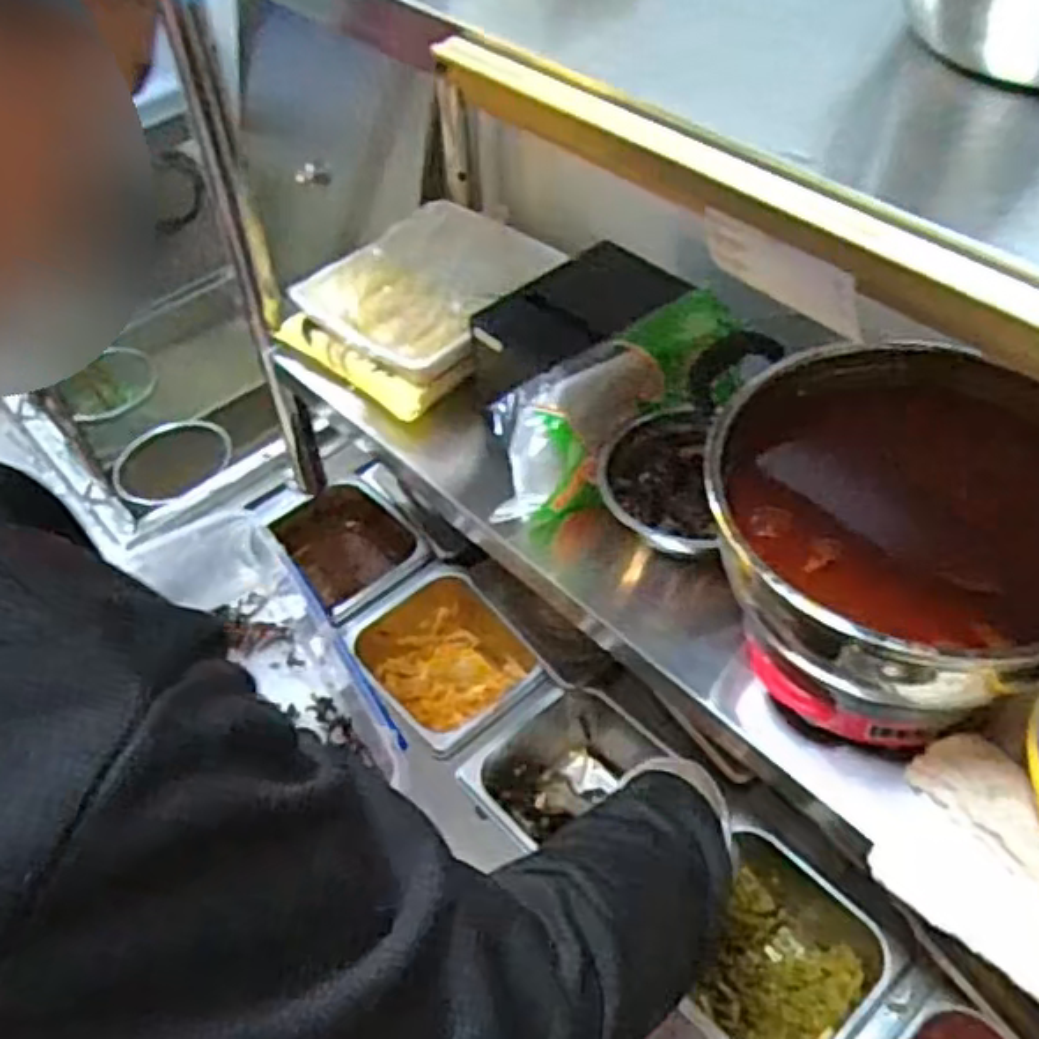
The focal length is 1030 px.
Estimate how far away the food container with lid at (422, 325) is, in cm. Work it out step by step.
Edge pixels: (487, 215), (345, 384)
Physical size ≈ 20.3 cm
Size in the image = √((487 - 345)² + (384 - 215)²) = 221 px
Distance from the camera = focal length × physical size / size in the image = 1030 × 20.3 / 221 = 94.6 cm
